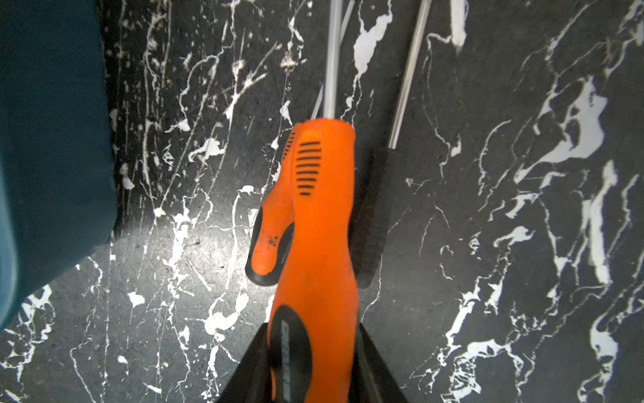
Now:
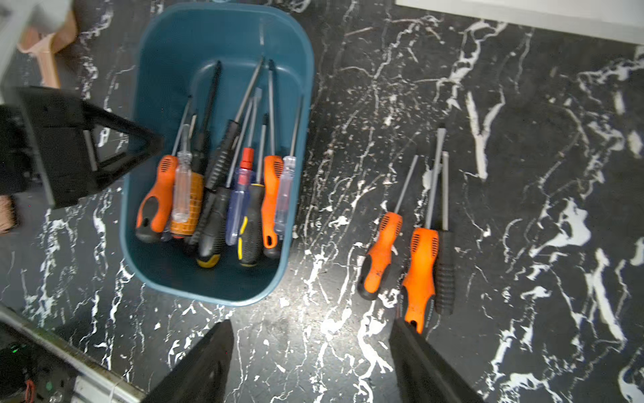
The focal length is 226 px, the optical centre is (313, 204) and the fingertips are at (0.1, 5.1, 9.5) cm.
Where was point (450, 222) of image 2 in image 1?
[401, 136]
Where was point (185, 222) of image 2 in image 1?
out of view
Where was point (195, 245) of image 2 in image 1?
out of view
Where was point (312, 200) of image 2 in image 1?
[148, 111]
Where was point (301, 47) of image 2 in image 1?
out of view
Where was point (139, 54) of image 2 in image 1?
out of view
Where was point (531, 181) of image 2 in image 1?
[535, 47]
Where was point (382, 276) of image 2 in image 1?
[280, 246]
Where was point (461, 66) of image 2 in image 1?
out of view
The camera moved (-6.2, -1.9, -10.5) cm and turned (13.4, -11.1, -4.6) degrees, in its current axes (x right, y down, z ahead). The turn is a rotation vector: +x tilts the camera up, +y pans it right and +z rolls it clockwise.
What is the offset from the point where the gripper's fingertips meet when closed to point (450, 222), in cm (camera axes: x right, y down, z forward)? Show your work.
Match in image 1: (401, 136)
Lens distortion: small, but non-square pixels can throw off triangulation
Estimated depth ≈ 22.3 cm
Right of the camera = (x − centre x) × depth ÷ focal length = (450 − 313) × 22.3 ÷ 226 = 13.5 cm
Down from the camera = (y − centre y) × depth ÷ focal length = (222 − 204) × 22.3 ÷ 226 = 1.8 cm
Offset = (right, down, depth) − fingertips = (13.5, 1.8, 22.3) − (0.1, 5.1, 9.5) = (13.4, -3.3, 12.8) cm
Between the fingers? no
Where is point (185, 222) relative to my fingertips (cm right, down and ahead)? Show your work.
Match in image 1: out of view, so can't triangulate
Estimated depth ≈ 23.3 cm
Right of the camera = (x − centre x) × depth ÷ focal length = (185 − 313) × 23.3 ÷ 226 = -13.2 cm
Down from the camera = (y − centre y) × depth ÷ focal length = (222 − 204) × 23.3 ÷ 226 = 1.9 cm
Offset = (right, down, depth) − fingertips = (-13.2, 1.9, 23.3) − (0.1, 5.1, 9.5) = (-13.3, -3.2, 13.8) cm
Between the fingers? no
